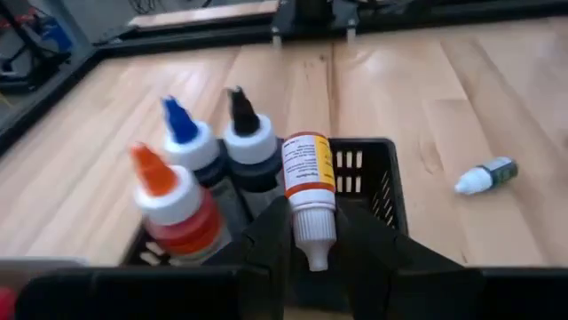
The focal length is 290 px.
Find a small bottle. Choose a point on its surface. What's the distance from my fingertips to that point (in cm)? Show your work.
Where the fingertips would meet: pixel (313, 212), depth ≈ 11.0 cm
Small bottle: pixel (308, 173), depth ≈ 10.4 cm
Ahead = object depth - fingertip depth = 10.4 - 11.0 = -0.6 cm
Right of the fingertips ≈ -0.2 cm
Down from the fingertips ≈ -1.5 cm
Total distance = sqrt(ahead^2 + right^2 + down^2) = sqrt((-0.6)^2 + (-0.2)^2 + (-1.5)^2) = 1.6 cm
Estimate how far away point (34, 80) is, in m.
2.249
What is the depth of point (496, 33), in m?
0.368
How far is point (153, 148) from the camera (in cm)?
30.9
